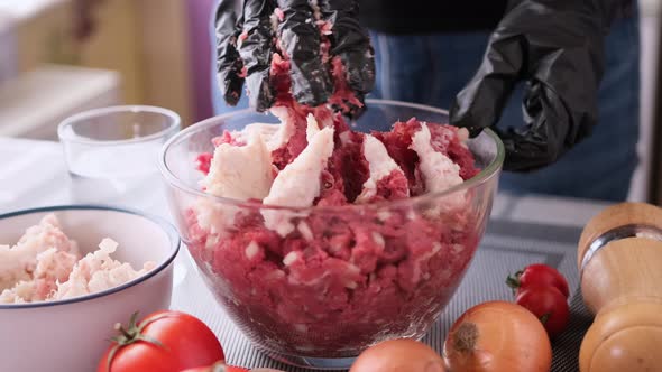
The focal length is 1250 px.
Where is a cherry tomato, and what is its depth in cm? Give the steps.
Position in the image: (538, 279)
Edges: (507, 278), (567, 281)
Size in the image = sqrt((567 - 507)^2 + (281 - 278)^2) = 60 px
Actual size: about 4.2 cm
Depth = focal length * actual size / size in the image = 1250 * 4.2 / 60 = 87.5 cm
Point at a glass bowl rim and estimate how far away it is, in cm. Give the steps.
Position in the image: (330, 210)
Edges: (158, 166), (498, 169)
Size in the image = sqrt((498 - 158)^2 + (169 - 166)^2) = 340 px
Actual size: about 21.6 cm
Depth = focal length * actual size / size in the image = 1250 * 21.6 / 340 = 79.4 cm
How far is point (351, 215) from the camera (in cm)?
74.2
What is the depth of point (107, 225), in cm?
87.2
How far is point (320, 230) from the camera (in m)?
0.746
